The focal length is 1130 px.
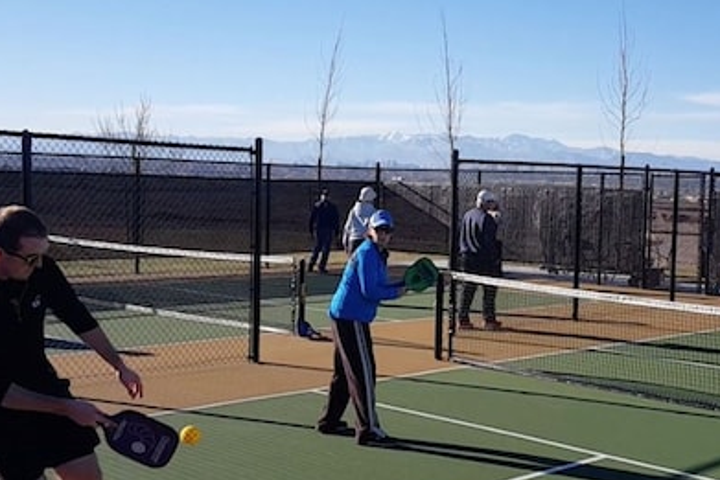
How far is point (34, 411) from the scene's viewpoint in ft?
15.5

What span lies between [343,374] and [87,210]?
640 inches

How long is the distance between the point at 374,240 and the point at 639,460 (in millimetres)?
2633

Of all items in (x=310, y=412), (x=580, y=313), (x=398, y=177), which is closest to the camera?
(x=310, y=412)

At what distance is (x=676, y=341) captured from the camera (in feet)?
50.3

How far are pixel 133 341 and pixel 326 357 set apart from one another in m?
2.87

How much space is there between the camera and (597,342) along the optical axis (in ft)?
48.9

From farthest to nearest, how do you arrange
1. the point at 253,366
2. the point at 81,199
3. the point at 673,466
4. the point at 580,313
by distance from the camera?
the point at 81,199 → the point at 580,313 → the point at 253,366 → the point at 673,466

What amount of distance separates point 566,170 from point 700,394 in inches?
393

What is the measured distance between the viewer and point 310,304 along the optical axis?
733 inches

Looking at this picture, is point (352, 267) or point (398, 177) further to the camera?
point (398, 177)

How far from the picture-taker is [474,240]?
15068mm

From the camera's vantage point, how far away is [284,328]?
49.6 feet

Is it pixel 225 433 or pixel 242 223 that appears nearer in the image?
pixel 225 433

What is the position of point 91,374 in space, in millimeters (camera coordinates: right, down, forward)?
(-2752, 1384, 11807)

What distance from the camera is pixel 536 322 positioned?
664 inches

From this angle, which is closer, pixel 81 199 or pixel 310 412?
pixel 310 412

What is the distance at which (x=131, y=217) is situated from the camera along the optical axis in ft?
79.5

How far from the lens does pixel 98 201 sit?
2402cm

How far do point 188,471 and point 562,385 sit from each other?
4.79 metres

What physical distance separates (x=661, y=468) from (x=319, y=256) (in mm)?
18208

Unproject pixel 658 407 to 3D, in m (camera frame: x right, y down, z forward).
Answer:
(2.82, 1.59, 10.45)

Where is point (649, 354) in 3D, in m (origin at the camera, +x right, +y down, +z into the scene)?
(3.67, 1.45, 14.08)
